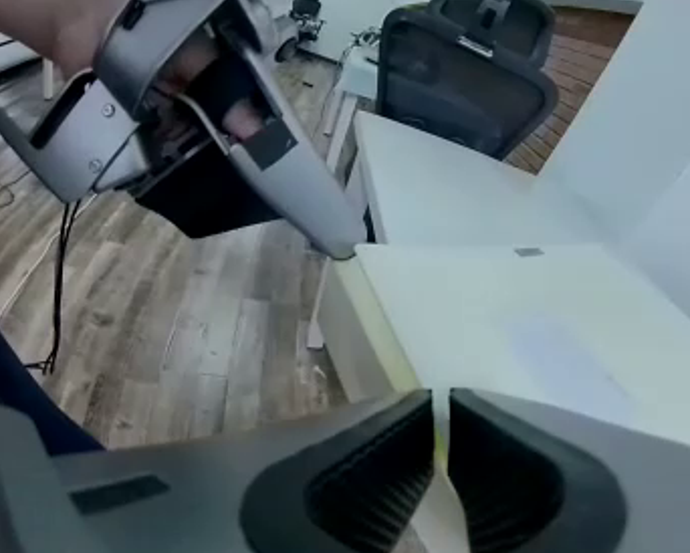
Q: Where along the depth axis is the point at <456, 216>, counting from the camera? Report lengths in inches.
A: 13.9 in
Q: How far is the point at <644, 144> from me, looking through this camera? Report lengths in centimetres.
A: 42.3 cm
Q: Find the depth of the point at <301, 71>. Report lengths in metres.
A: 3.595 m
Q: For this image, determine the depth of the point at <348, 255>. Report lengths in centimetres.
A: 16.1 cm
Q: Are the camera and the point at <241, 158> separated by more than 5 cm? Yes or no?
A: yes
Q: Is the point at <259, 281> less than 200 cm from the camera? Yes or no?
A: yes
